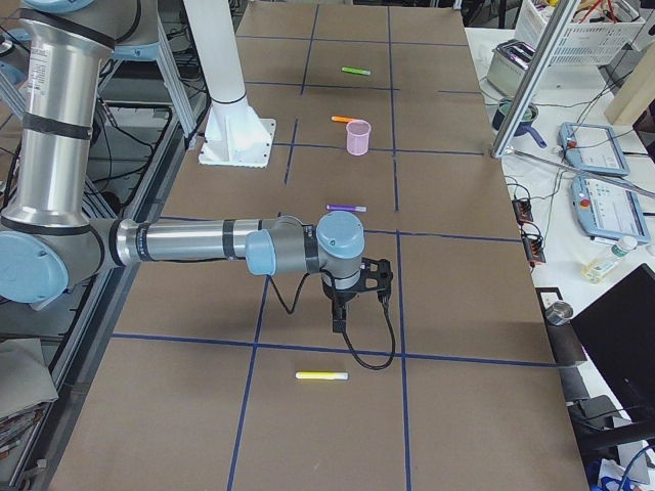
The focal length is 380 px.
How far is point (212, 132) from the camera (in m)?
1.457
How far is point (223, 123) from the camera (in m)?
1.345
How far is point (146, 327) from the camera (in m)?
1.056
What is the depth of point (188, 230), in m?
0.728
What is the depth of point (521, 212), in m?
1.380
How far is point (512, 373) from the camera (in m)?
0.981
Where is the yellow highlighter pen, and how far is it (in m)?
(330, 375), 0.971 m
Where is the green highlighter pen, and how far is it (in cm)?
(349, 70), 177.8 cm
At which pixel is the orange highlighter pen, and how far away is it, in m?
(334, 118), 1.572 m
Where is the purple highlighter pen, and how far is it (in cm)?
(358, 208), 129.4 cm
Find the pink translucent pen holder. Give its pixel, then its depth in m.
(357, 135), 1.395 m
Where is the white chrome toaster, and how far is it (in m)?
(510, 61), 1.744 m
